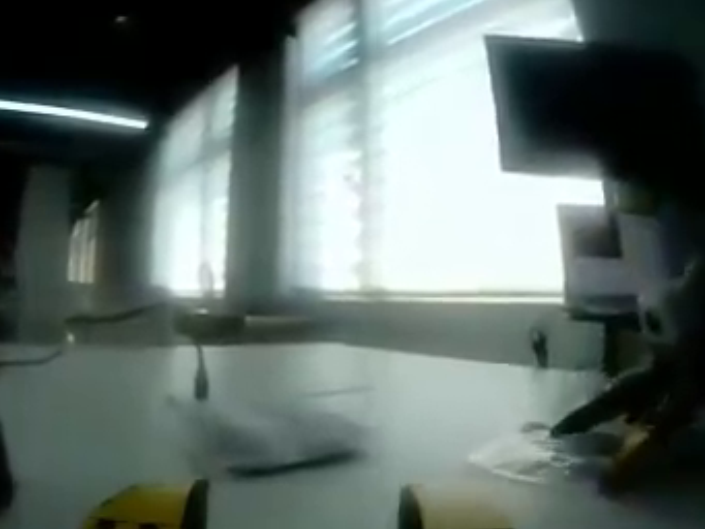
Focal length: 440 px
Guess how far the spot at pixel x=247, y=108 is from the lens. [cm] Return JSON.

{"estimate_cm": 302.9}

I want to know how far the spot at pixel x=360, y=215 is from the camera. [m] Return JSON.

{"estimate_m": 2.123}

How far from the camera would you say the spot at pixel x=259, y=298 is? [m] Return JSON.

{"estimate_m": 2.748}

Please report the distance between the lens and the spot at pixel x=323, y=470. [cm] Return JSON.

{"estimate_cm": 35.4}

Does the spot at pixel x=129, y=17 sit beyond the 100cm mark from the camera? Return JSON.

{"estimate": true}

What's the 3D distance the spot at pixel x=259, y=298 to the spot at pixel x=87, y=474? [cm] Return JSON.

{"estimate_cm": 248.6}

